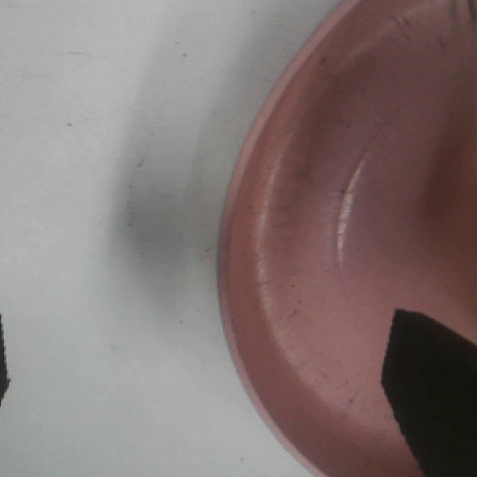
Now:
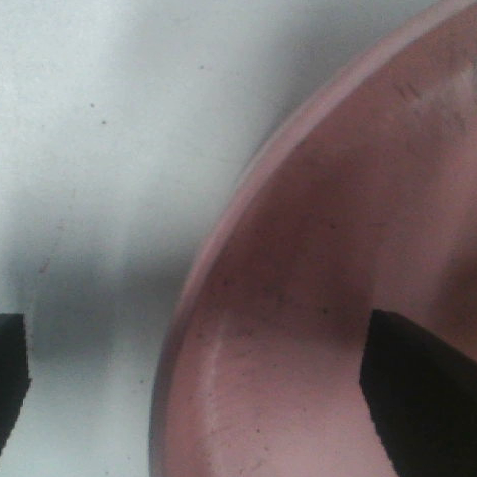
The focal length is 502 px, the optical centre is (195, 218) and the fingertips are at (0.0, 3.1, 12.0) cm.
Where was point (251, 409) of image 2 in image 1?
[288, 269]
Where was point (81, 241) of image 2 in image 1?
[165, 143]
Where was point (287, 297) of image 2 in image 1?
[314, 181]
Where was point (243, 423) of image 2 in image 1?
[282, 279]
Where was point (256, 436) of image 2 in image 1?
[291, 290]
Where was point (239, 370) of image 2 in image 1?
[279, 237]
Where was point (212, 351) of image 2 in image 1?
[258, 220]
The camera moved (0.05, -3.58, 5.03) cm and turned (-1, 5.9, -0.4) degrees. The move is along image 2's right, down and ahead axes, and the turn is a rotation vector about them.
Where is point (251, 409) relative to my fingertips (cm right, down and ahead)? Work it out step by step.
Match in image 1: (288, 269)
Lens distortion: small
With the camera's turn undone = (288, 269) rotated by (1, -5.9, 0.4) degrees = (235, 260)
Shift in y = 260 - 409 = -149 px
Pixels from centre = 260 - 218 = 42 px
Depth = (focal length * move down - pixels from centre * move ahead) / shift = (502 * (-3.58) - 42 * 5.03) / (-149) = (-1797.16 - 211.26) / (-149) = -2008.42 / (-149) = 13.5 cm
Right of the camera = (x - centre x) * depth / focal length = (251 - 195) * 13.5 / 502 = 1.5 cm
Down from the camera = (y - centre y) * depth / focal length = (409 - 218) * 13.5 / 502 = 5.1 cm
From the fingertips = (right, down, depth) - fingertips = (1.5, 5.1, 13.5) - (0.0, 3.1, 12.0) = (1.5, 2.0, 1.5) cm
Would closing now pinch that exact spot? no
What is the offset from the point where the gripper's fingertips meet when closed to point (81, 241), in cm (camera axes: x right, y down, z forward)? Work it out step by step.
Match in image 1: (165, 143)
Lens distortion: small
With the camera's turn undone = (165, 143) rotated by (1, -5.9, 0.4) degrees = (113, 133)
Shift in y = 133 - 241 = -108 px
Pixels from centre = 133 - 218 = -85 px
Depth = (focal length * move down - pixels from centre * move ahead) / shift = (502 * (-3.58) - (-85) * 5.03) / (-108) = (-1797.16 - (-427.55)) / (-108) = -1369.61 / (-108) = 12.7 cm
Right of the camera = (x - centre x) * depth / focal length = (81 - 195) * 12.7 / 502 = -2.9 cm
Down from the camera = (y - centre y) * depth / focal length = (241 - 218) * 12.7 / 502 = 0.6 cm
From the fingertips = (right, down, depth) - fingertips = (-2.9, 0.6, 12.7) - (0.0, 3.1, 12.0) = (-2.9, -2.5, 0.7) cm
Would closing now pinch that exact spot? no
